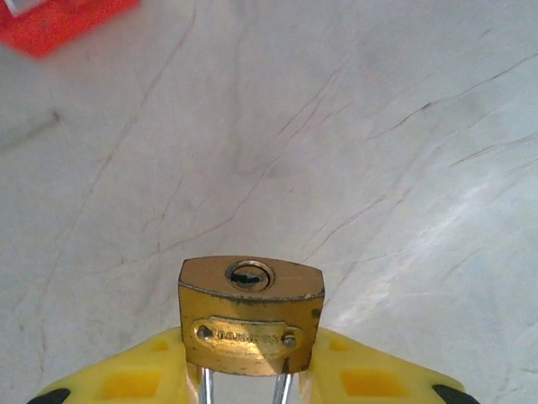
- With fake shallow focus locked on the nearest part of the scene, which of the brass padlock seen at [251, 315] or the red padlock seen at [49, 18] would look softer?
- The red padlock.
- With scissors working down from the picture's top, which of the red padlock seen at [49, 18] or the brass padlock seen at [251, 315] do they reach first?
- The red padlock.
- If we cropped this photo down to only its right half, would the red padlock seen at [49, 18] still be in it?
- No.
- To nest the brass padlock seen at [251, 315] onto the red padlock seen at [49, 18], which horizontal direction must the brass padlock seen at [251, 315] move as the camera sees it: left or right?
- Left.
